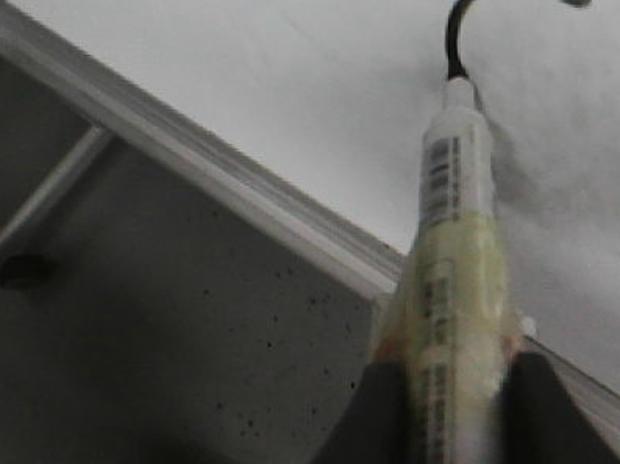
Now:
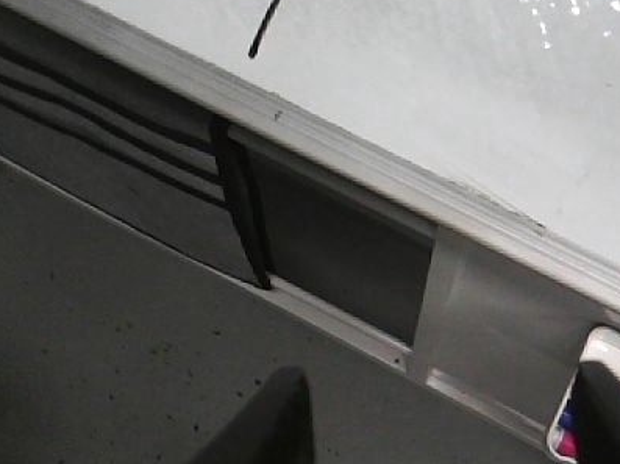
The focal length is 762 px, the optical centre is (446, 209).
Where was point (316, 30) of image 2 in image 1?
[580, 240]
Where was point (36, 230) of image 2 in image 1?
hidden
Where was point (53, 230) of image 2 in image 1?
hidden
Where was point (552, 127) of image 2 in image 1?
out of view
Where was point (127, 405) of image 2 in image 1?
[284, 354]
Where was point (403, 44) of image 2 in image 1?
out of view
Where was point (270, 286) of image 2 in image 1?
hidden
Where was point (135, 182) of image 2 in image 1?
hidden
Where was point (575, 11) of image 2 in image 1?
out of view
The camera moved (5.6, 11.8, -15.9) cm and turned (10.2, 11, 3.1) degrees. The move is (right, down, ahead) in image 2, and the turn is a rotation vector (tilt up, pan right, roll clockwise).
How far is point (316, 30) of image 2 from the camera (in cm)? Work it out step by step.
Same point in image 1: (580, 240)
Lens distortion: small
Corrected for the turn = (580, 240) rotated by (-10.2, -11, -3.1) degrees = (439, 374)
Shift in y = 374 - 30 = 344 px
Pixels from centre = 374 - 209 = 165 px
Depth = (focal length * move down - pixels from centre * move ahead) / shift = (762 * 11.8 - 165 * (-15.9)) / 344 = (8991.6 - (-2623.5)) / 344 = 11615.1 / 344 = 33.8 cm
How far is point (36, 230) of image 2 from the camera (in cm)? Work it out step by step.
Same point in image 1: hidden, so can't triangulate
Depth by eye: about 121.0 cm
